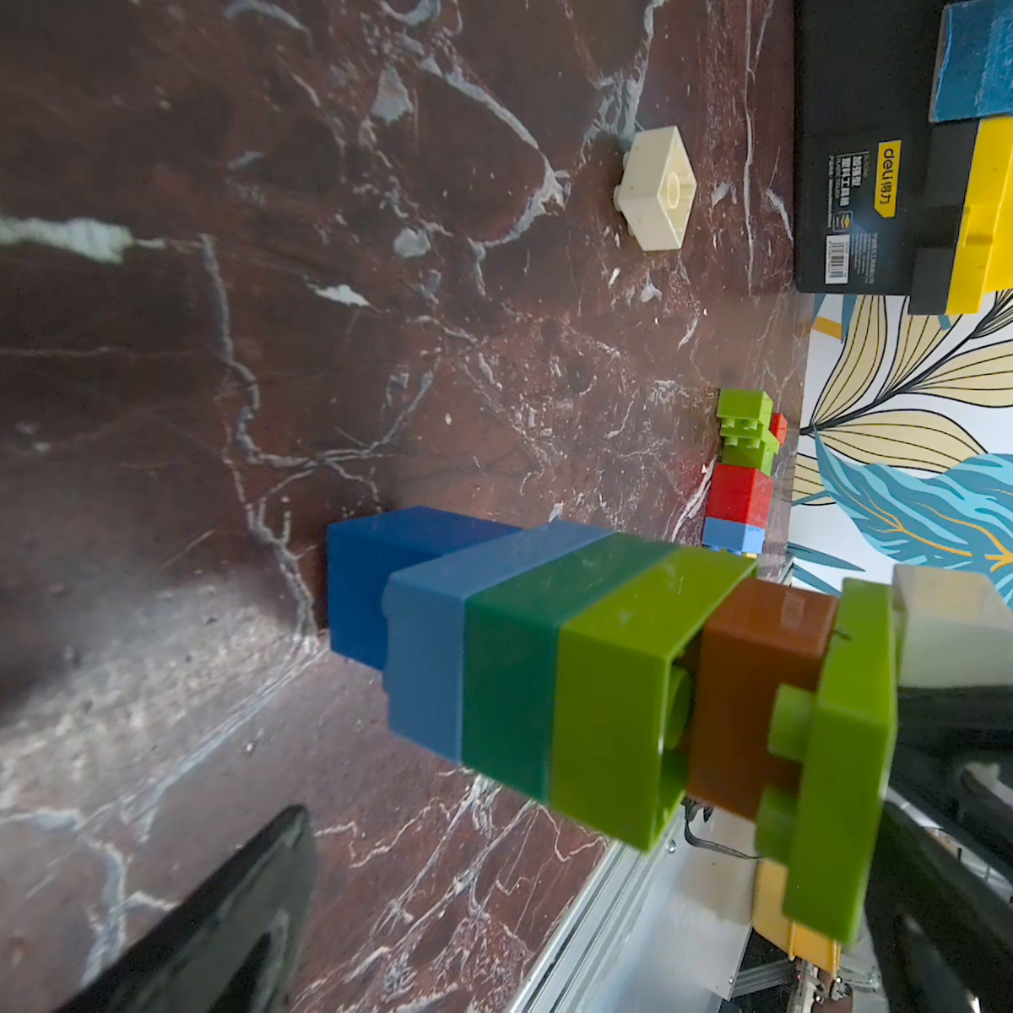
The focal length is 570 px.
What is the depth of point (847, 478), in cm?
73.0
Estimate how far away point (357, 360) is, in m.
0.147
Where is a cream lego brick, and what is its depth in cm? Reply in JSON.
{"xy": [657, 187], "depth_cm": 23.0}
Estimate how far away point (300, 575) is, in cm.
14.2
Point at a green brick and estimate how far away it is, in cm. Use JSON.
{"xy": [516, 617], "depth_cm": 9.6}
